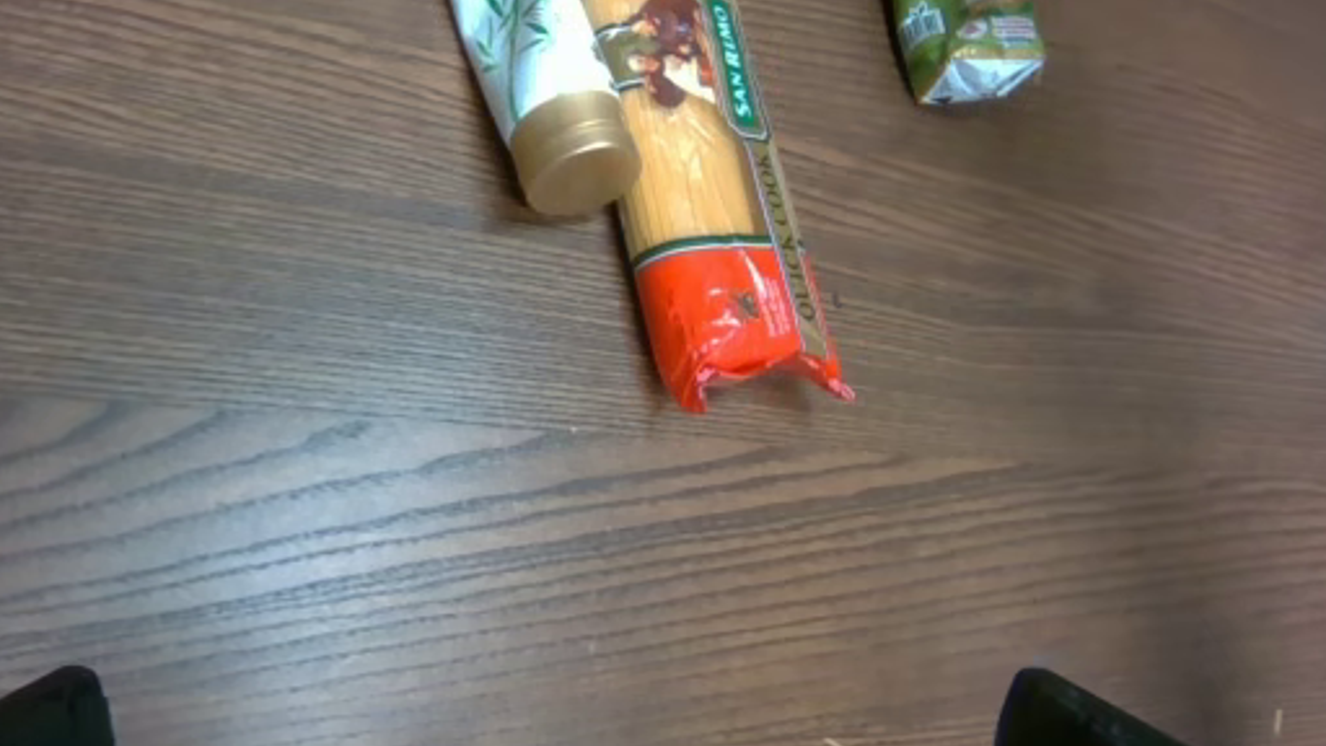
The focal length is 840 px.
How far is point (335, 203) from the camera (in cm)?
31.7
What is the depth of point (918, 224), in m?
0.440
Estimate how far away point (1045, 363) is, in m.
0.451
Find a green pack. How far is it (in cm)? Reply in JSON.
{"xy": [969, 42], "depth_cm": 42.9}
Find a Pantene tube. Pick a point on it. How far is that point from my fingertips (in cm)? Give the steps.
Where the fingertips would meet: pixel (532, 717), depth: about 9.5 cm
Pantene tube: pixel (521, 19), depth: about 33.2 cm
Forward = object depth - fingertip depth = 33.2 - 9.5 = 23.7 cm
Right of the fingertips: about -0.6 cm
Down from the fingertips: about -19.3 cm
Distance = sqrt(forward^2 + right^2 + down^2) = sqrt(23.7^2 + (-0.6)^2 + (-19.3)^2) = 30.6 cm
